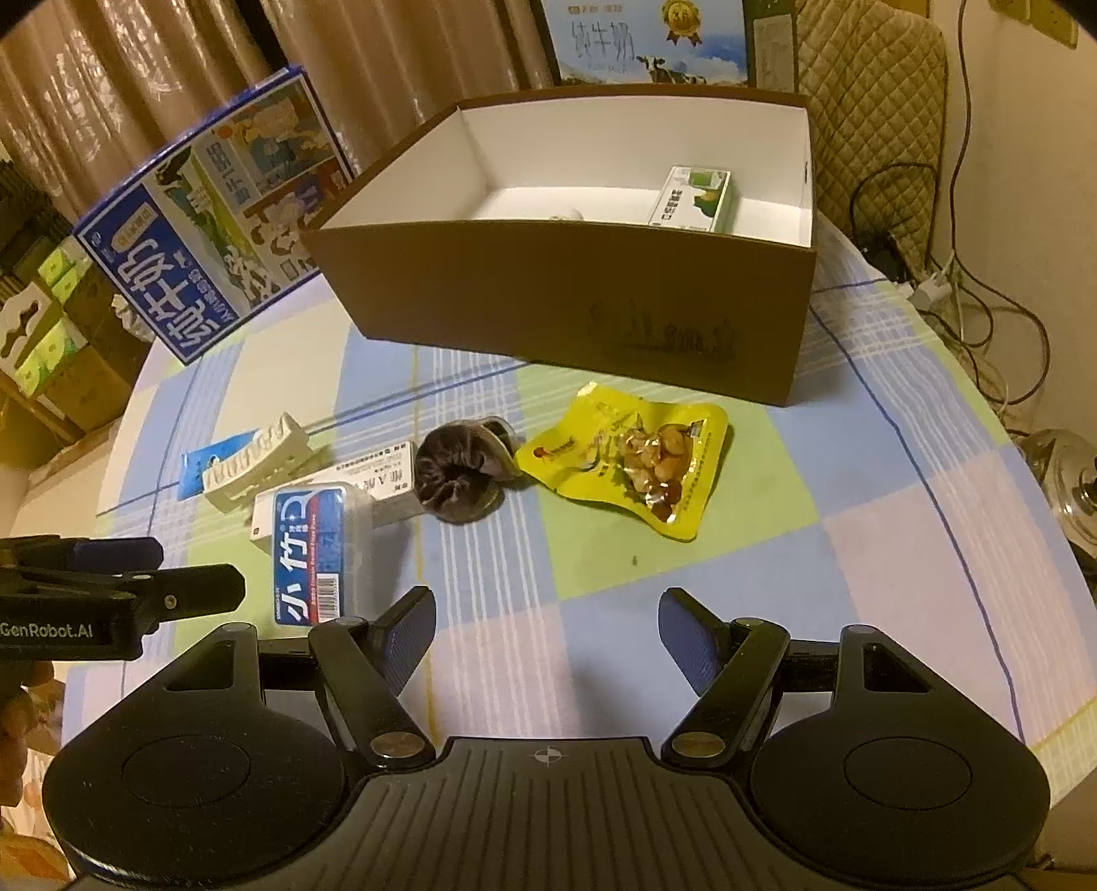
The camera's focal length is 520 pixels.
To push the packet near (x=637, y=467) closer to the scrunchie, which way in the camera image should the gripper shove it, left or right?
left
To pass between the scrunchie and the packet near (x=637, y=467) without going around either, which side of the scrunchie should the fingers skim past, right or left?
right
